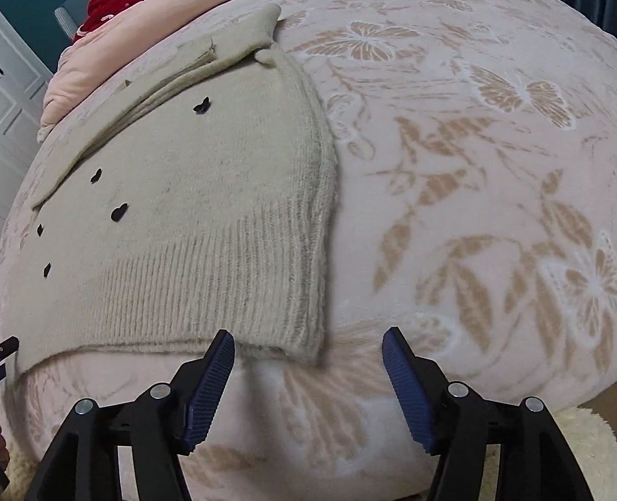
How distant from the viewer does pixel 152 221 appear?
181 mm

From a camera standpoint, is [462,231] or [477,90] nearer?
[462,231]

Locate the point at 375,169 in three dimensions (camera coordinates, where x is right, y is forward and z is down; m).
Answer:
(0.039, 0.157, -0.048)

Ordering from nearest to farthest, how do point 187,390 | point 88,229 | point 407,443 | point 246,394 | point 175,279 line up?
1. point 187,390
2. point 407,443
3. point 246,394
4. point 175,279
5. point 88,229

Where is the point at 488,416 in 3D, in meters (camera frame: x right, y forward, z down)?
(0.055, 0.062, 0.049)

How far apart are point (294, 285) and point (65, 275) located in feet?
0.794

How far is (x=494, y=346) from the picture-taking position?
0.329 feet

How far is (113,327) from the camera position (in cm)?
15.1

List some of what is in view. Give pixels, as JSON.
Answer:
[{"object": "pink pillow", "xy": [79, 86]}]

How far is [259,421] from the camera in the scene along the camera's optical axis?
11.7cm

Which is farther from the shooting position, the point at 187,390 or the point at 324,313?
the point at 324,313

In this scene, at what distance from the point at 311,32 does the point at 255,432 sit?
41.3cm

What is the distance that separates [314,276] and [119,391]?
0.154m

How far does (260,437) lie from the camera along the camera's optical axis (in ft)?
0.374

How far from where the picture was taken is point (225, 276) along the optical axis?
0.142 m

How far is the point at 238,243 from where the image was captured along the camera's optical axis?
0.485 ft

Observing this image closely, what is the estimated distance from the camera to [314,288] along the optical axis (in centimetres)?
12.9
